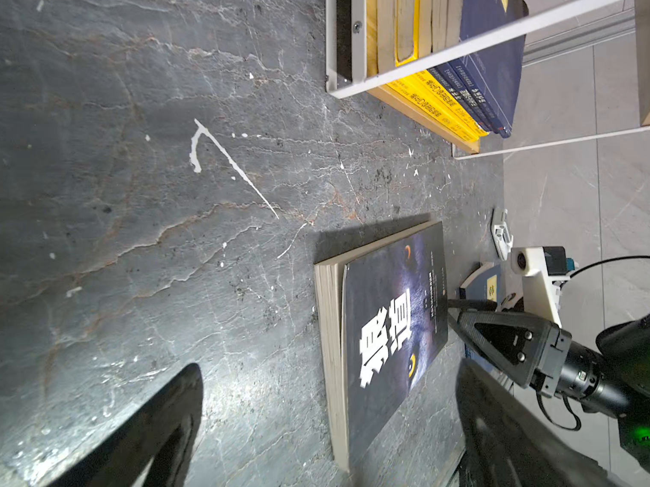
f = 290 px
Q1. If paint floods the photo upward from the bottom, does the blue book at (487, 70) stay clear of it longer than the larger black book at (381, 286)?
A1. Yes.

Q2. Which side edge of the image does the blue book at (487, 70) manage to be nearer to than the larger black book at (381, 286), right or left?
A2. Right.

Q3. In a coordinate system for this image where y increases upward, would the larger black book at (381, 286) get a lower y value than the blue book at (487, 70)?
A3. Yes.

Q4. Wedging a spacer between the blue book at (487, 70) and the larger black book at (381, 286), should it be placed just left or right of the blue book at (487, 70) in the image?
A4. Left.

